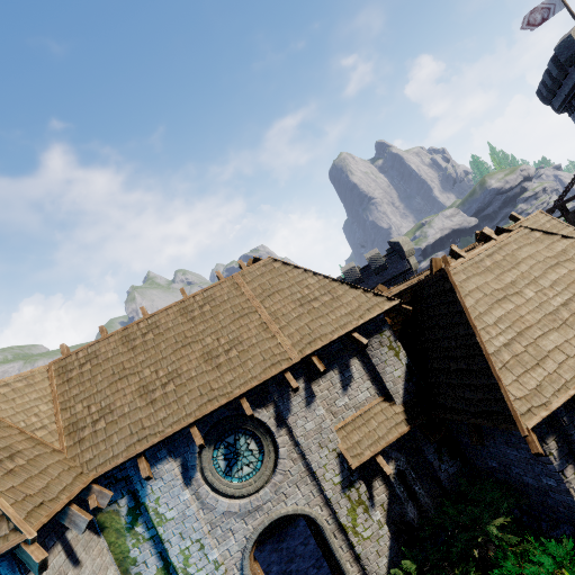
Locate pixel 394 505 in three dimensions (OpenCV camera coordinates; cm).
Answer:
(282, 582, 952)

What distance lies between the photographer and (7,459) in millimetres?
6598

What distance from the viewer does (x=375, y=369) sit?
10.2 m

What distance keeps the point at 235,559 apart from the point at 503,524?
6328 millimetres

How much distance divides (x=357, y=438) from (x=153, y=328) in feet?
21.3

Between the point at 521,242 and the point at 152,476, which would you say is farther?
the point at 521,242

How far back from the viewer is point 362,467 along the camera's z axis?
9570mm

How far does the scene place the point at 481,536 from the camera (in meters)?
7.85

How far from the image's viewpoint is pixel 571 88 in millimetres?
30315

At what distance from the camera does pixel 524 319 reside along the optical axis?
862 cm

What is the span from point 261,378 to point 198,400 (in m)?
1.65

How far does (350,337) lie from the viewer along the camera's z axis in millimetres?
9931

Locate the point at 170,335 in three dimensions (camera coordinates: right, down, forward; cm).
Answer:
(-338, 142, 1021)

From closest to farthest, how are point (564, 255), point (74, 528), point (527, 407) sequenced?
point (74, 528) → point (527, 407) → point (564, 255)

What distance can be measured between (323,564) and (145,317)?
9179mm

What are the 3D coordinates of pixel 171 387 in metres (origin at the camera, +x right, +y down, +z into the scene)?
(-2.99, 2.59, 9.08)

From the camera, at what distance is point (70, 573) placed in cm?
630

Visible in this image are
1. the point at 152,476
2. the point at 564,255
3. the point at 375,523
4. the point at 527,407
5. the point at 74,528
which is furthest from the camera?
the point at 564,255

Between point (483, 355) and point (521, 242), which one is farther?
point (521, 242)

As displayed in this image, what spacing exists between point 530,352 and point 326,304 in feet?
16.2

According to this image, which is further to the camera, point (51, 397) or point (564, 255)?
point (564, 255)

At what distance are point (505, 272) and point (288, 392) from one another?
6489mm

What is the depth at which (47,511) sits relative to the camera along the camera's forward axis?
572cm
